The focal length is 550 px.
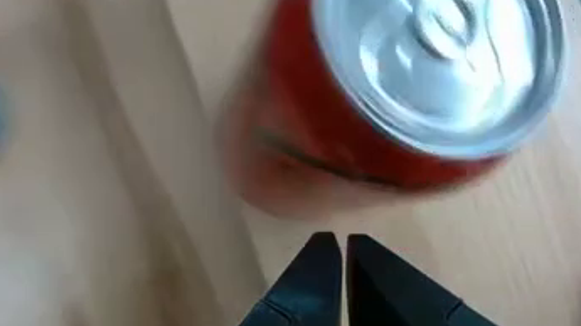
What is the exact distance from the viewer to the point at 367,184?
117mm

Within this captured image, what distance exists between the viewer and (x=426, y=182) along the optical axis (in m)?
0.11

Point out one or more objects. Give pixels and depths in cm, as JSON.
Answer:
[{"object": "red can", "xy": [415, 57], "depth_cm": 10.4}]

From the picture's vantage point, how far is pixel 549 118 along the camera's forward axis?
25.5 centimetres

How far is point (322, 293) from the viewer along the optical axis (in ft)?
0.25

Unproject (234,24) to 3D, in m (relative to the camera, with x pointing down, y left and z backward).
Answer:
(-0.057, 0.023, -0.225)

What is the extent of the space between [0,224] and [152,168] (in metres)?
0.07

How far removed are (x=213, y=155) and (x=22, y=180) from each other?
83mm

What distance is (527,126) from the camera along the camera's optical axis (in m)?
0.11

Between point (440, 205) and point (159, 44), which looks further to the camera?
point (159, 44)

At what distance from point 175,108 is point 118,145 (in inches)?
1.23

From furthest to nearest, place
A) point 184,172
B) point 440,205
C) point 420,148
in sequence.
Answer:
point 184,172, point 440,205, point 420,148

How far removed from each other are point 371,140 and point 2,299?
0.20 m

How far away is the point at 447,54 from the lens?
10.5cm

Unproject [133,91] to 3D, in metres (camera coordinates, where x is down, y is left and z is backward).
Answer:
(-0.033, 0.072, -0.256)

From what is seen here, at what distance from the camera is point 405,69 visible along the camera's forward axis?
10.4cm

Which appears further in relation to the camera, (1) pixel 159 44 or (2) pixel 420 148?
(1) pixel 159 44

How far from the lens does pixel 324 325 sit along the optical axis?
0.222ft
